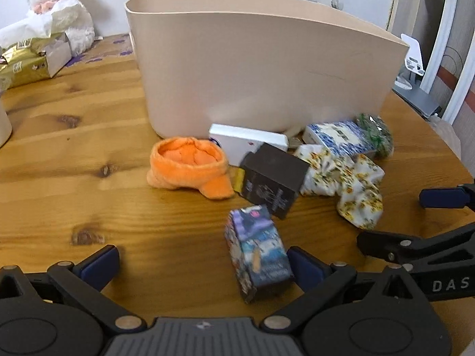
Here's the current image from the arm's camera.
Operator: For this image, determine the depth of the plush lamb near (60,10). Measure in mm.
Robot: 332 mm
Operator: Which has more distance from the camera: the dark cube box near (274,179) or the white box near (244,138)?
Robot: The white box
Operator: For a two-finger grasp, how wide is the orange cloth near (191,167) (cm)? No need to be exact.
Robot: 6 cm
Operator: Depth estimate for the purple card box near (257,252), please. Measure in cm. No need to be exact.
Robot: 13 cm
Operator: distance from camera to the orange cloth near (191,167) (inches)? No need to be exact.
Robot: 7 in
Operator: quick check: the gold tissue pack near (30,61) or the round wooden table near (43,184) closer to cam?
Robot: The round wooden table
